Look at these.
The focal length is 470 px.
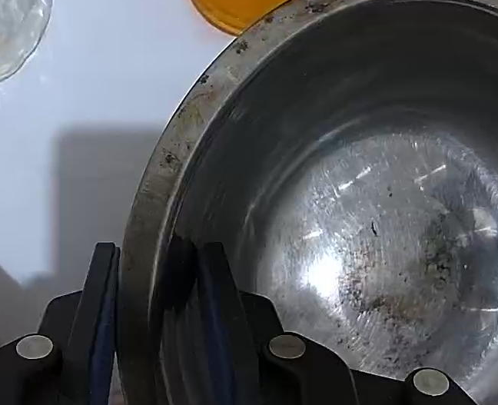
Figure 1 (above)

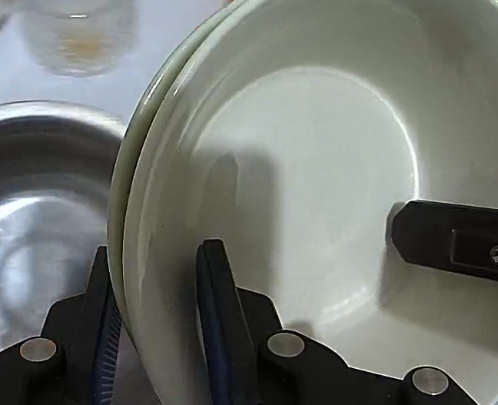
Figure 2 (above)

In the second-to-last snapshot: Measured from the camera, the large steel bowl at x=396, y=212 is 168 mm away.
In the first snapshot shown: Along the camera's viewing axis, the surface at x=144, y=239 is 105 mm out.
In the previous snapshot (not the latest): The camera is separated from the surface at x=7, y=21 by 158 mm.
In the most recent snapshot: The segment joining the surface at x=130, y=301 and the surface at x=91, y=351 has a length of 14 mm.
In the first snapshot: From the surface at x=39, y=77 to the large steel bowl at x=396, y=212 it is 155 mm.
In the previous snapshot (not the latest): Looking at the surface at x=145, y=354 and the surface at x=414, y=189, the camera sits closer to the surface at x=145, y=354.
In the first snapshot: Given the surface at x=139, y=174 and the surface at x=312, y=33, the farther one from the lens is the surface at x=139, y=174.
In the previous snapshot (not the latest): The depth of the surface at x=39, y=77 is 184 mm.
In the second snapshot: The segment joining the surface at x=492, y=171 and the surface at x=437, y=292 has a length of 42 mm.
